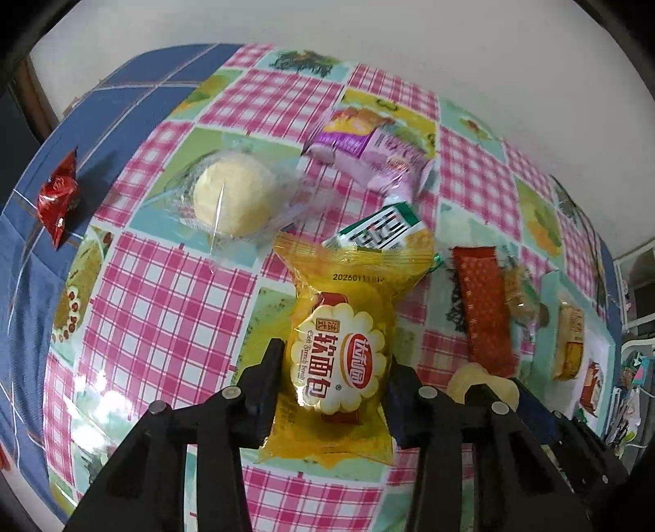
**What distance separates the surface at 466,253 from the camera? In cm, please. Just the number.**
18.5

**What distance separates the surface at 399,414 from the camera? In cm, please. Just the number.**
7.5

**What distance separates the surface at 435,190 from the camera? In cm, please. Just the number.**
21.0

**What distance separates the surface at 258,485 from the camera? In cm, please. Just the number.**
11.9

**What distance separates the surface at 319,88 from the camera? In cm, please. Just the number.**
22.4

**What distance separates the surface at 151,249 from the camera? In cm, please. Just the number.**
15.0

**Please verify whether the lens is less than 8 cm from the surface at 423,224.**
No

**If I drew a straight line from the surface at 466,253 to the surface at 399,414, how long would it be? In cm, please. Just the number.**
15.9

